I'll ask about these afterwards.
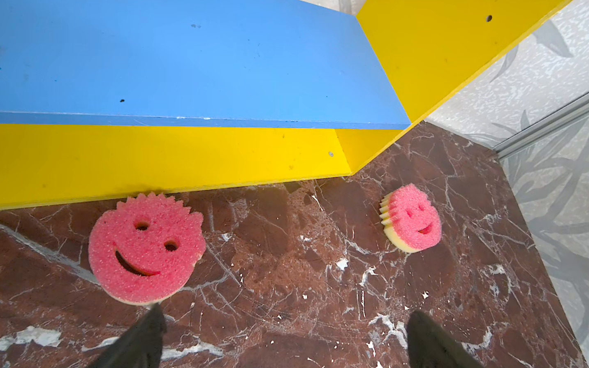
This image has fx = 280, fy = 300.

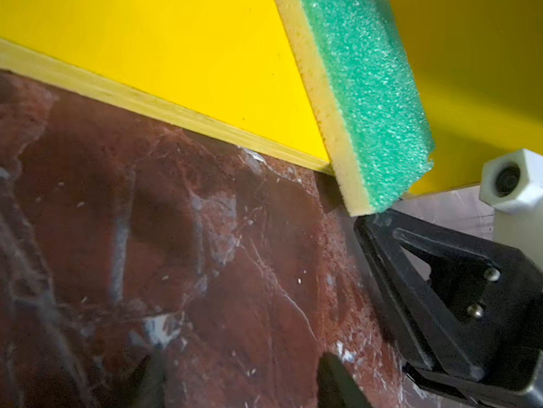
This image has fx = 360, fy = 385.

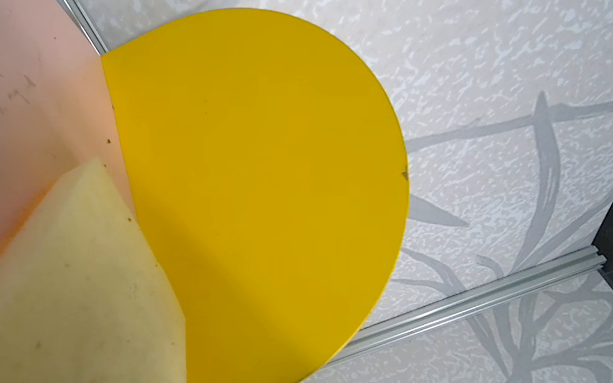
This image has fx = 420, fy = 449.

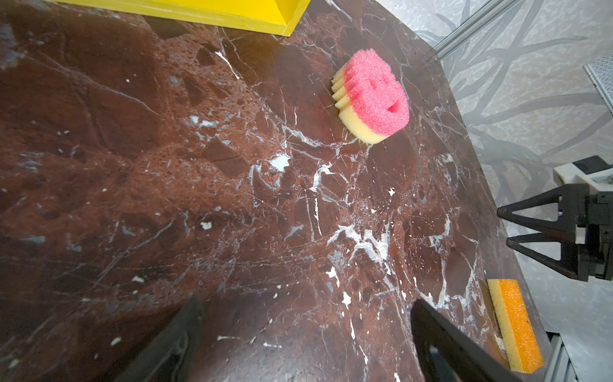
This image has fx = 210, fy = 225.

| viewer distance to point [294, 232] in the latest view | 0.17 m |
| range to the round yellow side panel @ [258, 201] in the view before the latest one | 0.20 m |
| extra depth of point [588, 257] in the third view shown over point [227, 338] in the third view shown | 0.61 m |
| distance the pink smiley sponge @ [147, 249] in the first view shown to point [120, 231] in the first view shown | 0.03 m |
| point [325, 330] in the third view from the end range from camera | 0.18 m |
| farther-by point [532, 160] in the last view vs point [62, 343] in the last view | 0.41 m |
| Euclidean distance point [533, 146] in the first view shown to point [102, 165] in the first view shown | 1.00 m |
